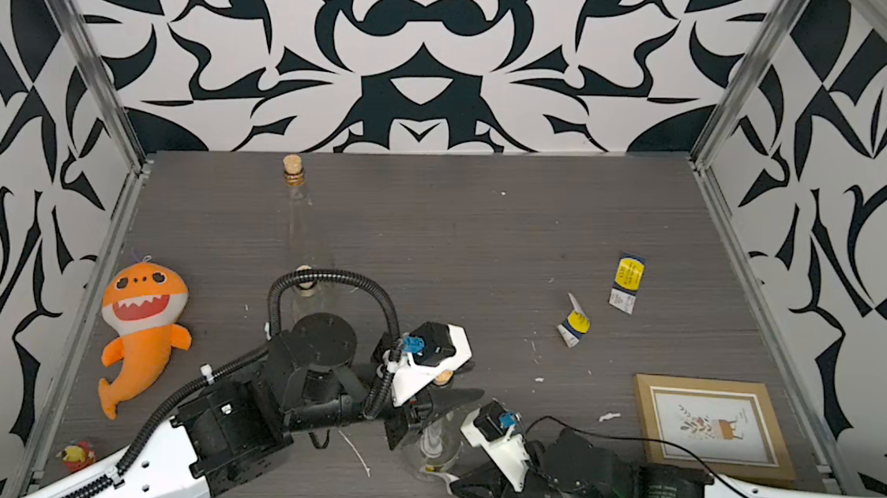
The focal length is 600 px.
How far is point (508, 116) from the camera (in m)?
1.19
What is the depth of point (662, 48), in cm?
108.4
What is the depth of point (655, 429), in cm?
86.7
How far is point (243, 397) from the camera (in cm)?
52.6
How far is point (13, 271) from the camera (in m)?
0.89
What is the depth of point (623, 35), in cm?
106.2
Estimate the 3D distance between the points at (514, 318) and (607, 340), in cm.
15.2
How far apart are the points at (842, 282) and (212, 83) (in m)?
1.10
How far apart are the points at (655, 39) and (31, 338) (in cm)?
114.4
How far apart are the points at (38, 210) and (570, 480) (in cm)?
86.3
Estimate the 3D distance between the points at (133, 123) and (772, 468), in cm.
123.9
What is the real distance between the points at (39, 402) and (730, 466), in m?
1.04
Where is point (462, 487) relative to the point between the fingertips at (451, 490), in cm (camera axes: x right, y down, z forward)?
1.1, -1.2, -1.9
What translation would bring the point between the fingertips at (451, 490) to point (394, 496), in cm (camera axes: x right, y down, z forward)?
-7.0, 4.7, 8.5
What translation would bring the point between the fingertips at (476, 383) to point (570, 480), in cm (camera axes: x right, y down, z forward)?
8.3, 7.8, -5.3
